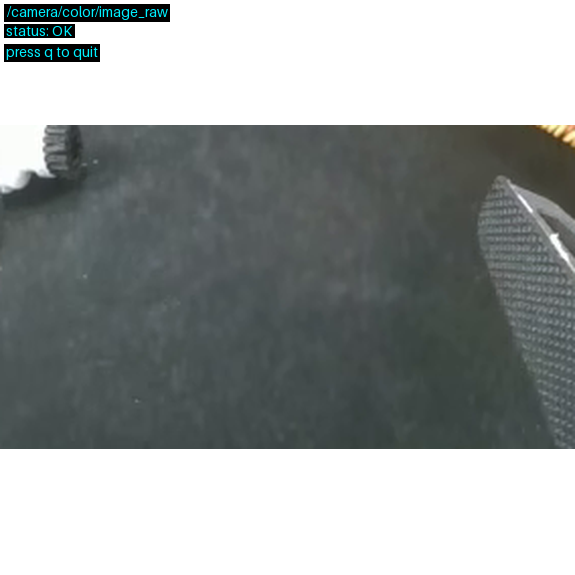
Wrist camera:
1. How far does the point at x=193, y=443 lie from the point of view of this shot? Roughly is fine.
Approx. 24 centimeters
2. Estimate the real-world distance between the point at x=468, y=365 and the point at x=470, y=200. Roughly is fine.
Approx. 7 centimeters
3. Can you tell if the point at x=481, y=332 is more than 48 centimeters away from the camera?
No
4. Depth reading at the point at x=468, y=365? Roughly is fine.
Approx. 25 centimeters
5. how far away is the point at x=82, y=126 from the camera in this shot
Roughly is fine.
Approx. 31 centimeters
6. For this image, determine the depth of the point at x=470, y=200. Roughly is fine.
Approx. 28 centimeters
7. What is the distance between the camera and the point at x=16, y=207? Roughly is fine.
Approx. 29 centimeters
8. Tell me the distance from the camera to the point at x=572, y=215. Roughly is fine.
Approx. 27 centimeters
